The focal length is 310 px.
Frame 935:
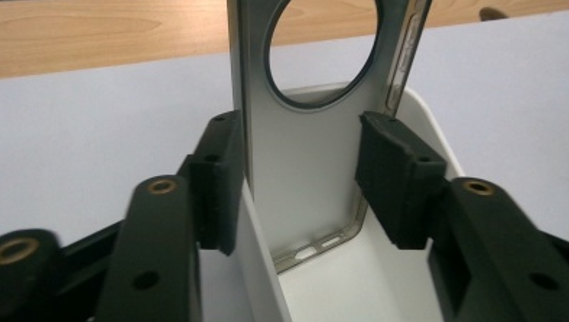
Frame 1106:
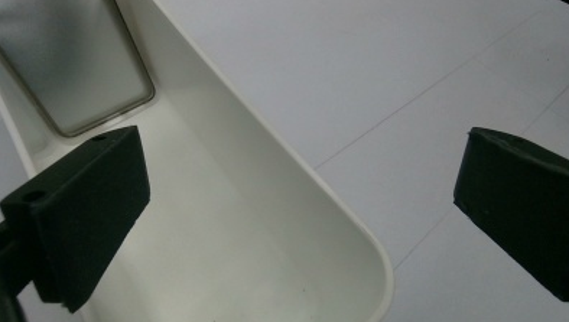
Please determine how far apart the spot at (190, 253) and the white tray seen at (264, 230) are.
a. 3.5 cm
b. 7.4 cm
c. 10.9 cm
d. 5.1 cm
d
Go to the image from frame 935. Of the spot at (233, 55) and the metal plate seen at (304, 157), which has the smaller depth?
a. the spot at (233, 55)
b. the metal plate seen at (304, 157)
a
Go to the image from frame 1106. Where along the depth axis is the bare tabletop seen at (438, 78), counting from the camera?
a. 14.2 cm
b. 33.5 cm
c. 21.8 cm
b
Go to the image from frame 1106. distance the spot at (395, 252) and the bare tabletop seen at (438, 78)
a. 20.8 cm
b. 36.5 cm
a
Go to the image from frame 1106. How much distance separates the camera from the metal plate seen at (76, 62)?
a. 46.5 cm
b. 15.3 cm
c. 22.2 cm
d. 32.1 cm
c
